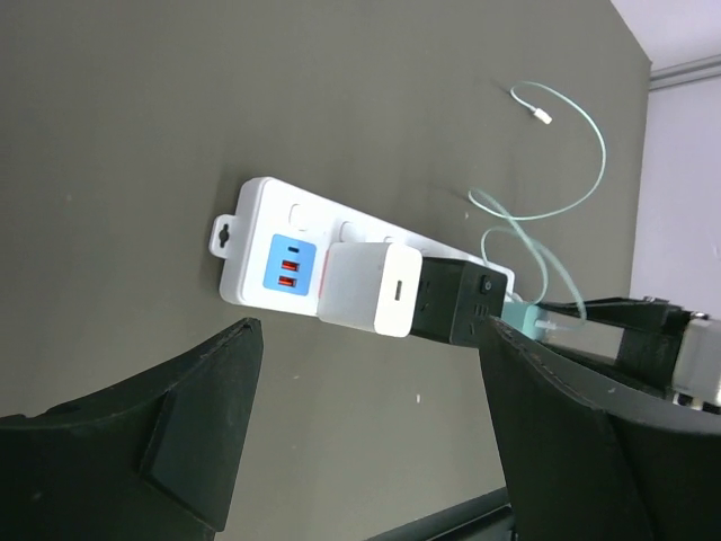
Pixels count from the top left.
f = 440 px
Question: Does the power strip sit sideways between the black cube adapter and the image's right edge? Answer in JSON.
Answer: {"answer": "no"}

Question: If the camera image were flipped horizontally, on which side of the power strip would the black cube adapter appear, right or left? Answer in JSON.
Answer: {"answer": "left"}

